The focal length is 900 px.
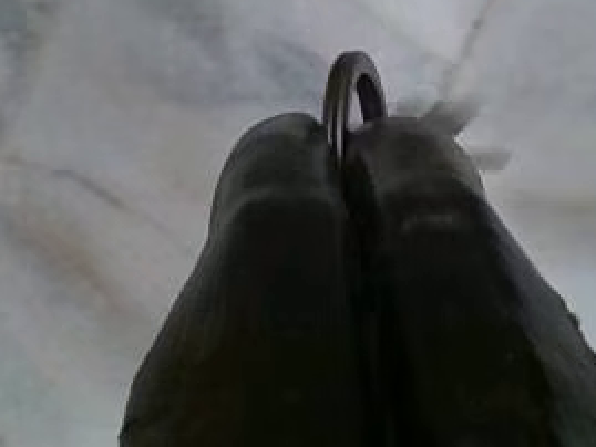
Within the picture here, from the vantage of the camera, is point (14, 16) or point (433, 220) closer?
point (433, 220)

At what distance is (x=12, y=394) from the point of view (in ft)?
2.231

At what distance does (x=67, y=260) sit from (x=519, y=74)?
14.30 inches

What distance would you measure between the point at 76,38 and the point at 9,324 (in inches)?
8.59

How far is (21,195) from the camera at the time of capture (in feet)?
2.213

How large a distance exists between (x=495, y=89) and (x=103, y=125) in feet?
0.963

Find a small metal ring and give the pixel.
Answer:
(353, 85)

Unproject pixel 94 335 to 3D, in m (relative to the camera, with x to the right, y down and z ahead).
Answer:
(-0.151, 0.081, 0.676)

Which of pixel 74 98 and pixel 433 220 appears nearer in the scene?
pixel 433 220

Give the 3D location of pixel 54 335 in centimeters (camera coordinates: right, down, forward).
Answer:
(-18.1, 8.1, 67.8)

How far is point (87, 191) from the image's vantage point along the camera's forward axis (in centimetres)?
67.2

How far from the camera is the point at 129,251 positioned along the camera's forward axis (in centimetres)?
67.3

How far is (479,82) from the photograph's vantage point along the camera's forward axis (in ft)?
2.162

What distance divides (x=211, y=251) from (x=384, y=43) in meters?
0.607

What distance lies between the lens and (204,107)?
66.5cm

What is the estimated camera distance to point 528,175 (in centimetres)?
66.4

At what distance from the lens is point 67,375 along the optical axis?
67.8 centimetres
